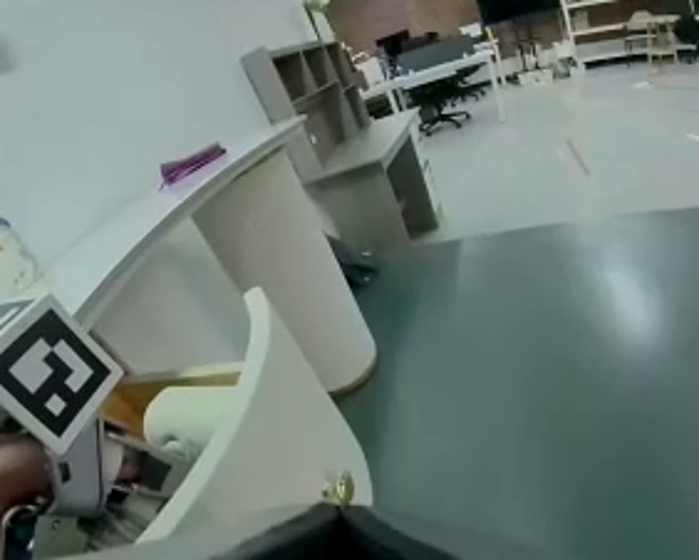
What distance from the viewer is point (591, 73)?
477.3 cm

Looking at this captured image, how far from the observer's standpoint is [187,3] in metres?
1.253

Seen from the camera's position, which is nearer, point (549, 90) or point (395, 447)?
point (395, 447)

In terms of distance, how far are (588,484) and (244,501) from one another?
803 millimetres

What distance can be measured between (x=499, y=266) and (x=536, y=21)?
229.76 inches

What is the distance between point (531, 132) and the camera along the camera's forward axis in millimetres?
3354

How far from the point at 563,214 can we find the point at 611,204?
0.955 feet

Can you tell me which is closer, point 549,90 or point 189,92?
point 189,92

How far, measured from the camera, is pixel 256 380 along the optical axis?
0.216 meters

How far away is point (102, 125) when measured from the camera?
921mm

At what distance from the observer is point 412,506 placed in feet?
2.534

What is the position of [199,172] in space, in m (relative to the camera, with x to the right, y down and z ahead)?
(-0.315, -0.232, 0.753)

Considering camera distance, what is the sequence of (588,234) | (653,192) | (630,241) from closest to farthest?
1. (630,241)
2. (588,234)
3. (653,192)

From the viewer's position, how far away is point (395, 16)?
5519 millimetres

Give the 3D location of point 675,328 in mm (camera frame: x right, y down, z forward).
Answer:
(922, 116, 859)

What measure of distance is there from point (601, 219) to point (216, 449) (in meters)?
1.695

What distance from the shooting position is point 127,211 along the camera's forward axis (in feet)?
2.643

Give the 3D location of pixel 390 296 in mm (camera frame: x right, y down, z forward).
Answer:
(167, 64, 1513)

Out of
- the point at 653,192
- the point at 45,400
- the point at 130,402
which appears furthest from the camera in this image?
the point at 653,192

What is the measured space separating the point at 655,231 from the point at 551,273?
479mm

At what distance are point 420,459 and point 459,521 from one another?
0.195 meters

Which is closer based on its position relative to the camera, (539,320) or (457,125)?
(539,320)

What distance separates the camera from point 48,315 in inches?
6.43
